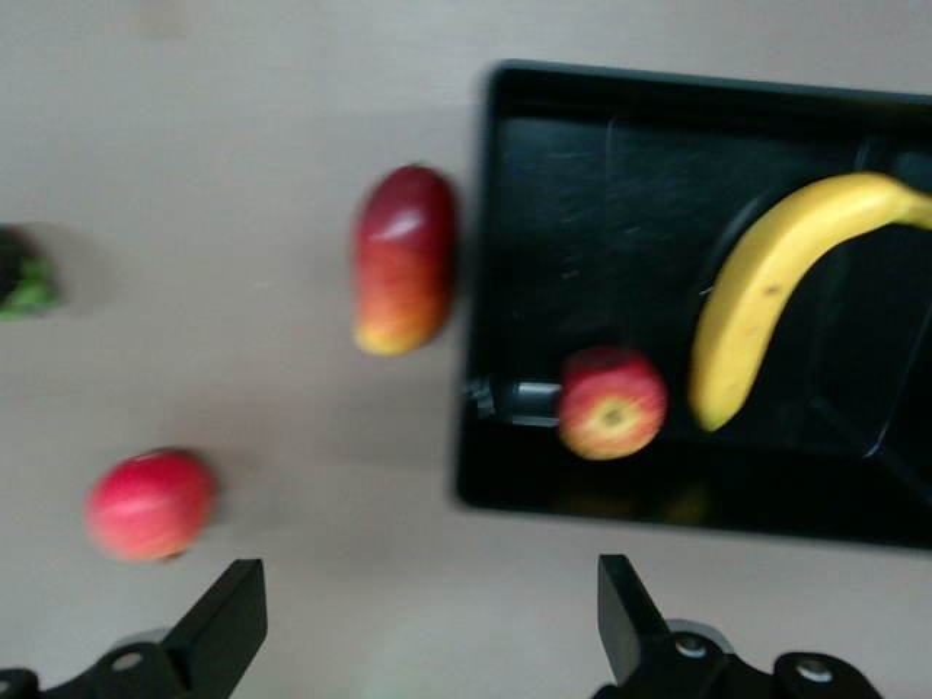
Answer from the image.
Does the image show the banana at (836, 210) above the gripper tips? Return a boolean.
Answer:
true
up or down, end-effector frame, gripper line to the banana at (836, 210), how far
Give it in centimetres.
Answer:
13.2 up
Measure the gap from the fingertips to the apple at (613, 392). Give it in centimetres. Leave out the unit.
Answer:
20.9
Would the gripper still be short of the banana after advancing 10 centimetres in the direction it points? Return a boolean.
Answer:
true
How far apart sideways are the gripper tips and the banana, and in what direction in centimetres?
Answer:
22.4 to the right
